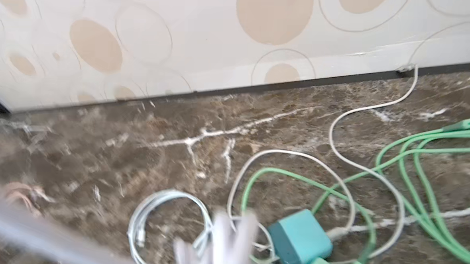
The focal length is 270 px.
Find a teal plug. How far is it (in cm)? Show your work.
Location: (301, 241)
Opposite edges: (276, 254), (322, 228)
Size in pixels = √((322 − 276)² + (254 − 228)²) = 53 px
Physical size ≈ 4.8 cm
Depth = focal length × physical size / size in pixels = 270 × 4.8 / 53 = 24.5 cm
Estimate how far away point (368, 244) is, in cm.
24.5
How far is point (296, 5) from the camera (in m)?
0.36
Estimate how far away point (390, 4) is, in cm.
33.1
